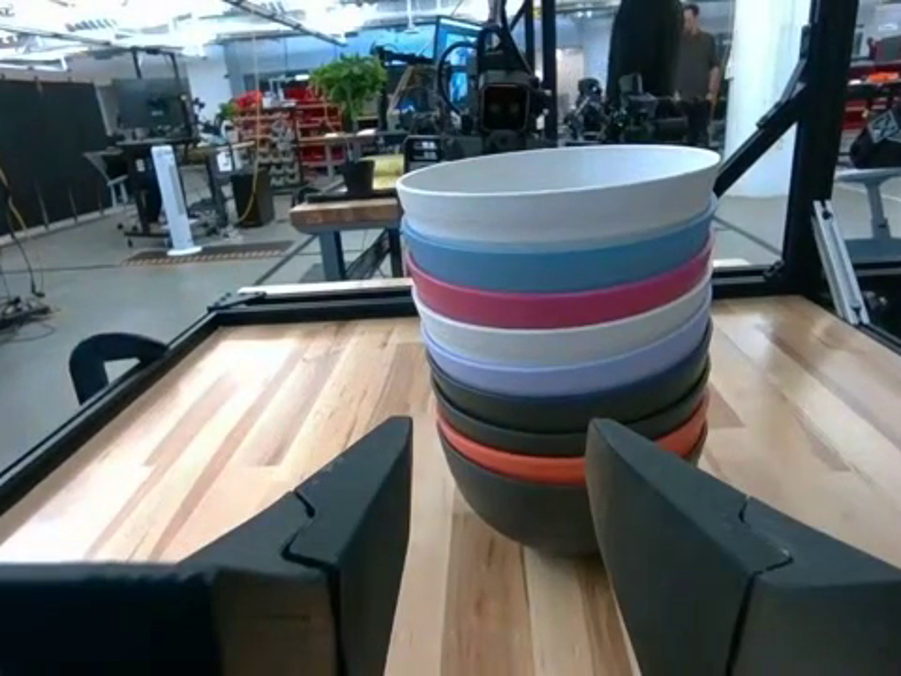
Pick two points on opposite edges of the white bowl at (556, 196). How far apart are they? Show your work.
Real size: about 13.1 cm
Opposite edges: (404, 207), (712, 184)
Apparent size = sqrt((712 - 404)^2 + (207 - 184)^2) = 309 px
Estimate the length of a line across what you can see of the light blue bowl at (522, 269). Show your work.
Real size: about 12.6 cm
Opposite edges: (418, 263), (706, 240)
Apparent size = sqrt((706 - 418)^2 + (263 - 240)^2) = 289 px
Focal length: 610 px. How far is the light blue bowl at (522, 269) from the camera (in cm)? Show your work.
Depth = focal length * real size / apparent size = 610 * 12.6 / 289 = 26.6 cm
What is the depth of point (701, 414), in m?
0.306
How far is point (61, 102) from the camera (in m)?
5.437
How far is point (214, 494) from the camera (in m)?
0.433
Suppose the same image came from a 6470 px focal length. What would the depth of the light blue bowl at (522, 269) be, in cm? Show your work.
Depth = focal length * real size / apparent size = 6470 * 12.6 / 289 = 282.1 cm
